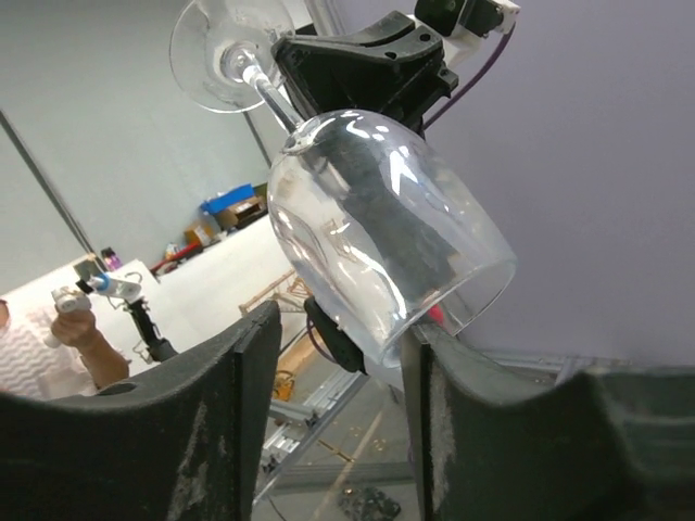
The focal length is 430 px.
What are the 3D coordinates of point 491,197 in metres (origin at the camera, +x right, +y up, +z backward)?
(0.216, 0.096, -0.680)

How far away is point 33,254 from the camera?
2368 millimetres

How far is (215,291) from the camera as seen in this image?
9.031 feet

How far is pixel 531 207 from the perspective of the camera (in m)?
0.647

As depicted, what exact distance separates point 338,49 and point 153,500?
24.5 centimetres

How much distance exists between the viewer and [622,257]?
23.65 inches

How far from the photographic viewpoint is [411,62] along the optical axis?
282 millimetres

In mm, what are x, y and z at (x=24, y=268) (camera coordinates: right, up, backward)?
(-1838, -62, -2342)

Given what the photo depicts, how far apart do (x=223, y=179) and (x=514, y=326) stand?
2.777 meters

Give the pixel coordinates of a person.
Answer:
(76, 338)

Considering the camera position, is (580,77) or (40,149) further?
(40,149)

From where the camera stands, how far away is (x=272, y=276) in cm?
304.8

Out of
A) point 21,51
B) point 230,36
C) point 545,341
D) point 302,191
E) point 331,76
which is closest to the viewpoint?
point 302,191

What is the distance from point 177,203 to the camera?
2.900 metres

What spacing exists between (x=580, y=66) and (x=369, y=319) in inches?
21.26

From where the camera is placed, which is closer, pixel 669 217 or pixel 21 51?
pixel 669 217

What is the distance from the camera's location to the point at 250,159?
3309 mm

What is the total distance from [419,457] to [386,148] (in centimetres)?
8.9
